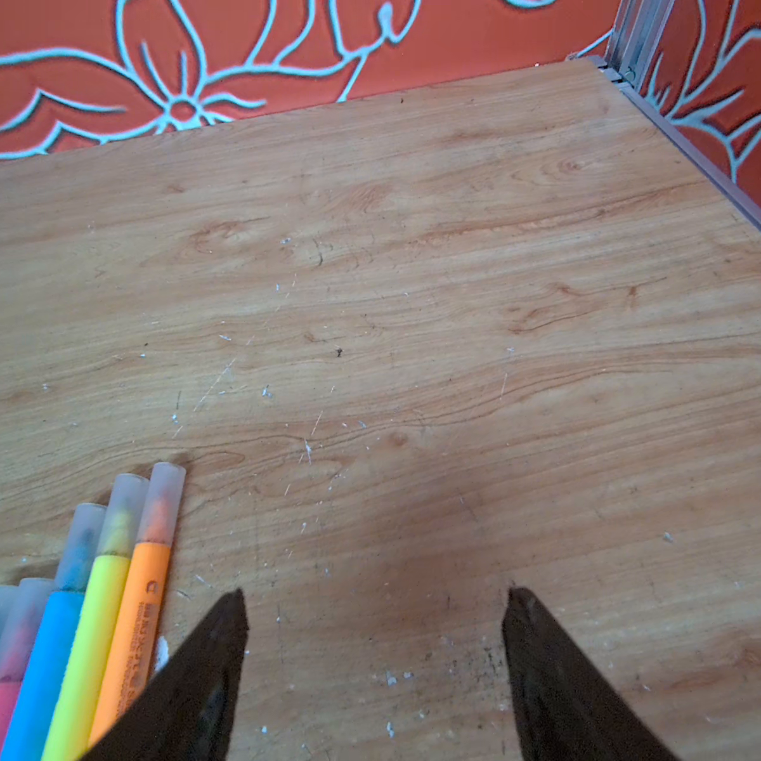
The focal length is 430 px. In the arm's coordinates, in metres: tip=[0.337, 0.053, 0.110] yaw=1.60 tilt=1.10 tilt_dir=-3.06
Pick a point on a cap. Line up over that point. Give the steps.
Cap: at (159, 516)
Spot straight below the gripper: (397, 649)
Offset right in the image ≈ -0.108 m
Offset up in the image ≈ 0.050 m
Image right, in the arm's axes = (cos(yaw), sin(yaw)) = (cos(1.60), sin(1.60)) = (-0.029, 1.000)
Image up, in the arm's axes = (-sin(yaw), cos(yaw)) = (-1.000, -0.029)
Move = offset right * image right + offset up * image up = -0.108 * (-0.029, 1.000) + 0.050 * (-1.000, -0.029) = (-0.047, -0.109) m
Target = tip + move = (0.337, 0.053) + (-0.047, -0.109) = (0.290, -0.056) m
Distance to move = sqrt((-0.047)^2 + (-0.109)^2) = 0.119 m
Already lined up (within 0.02 m)? 0.119 >= 0.02, so no
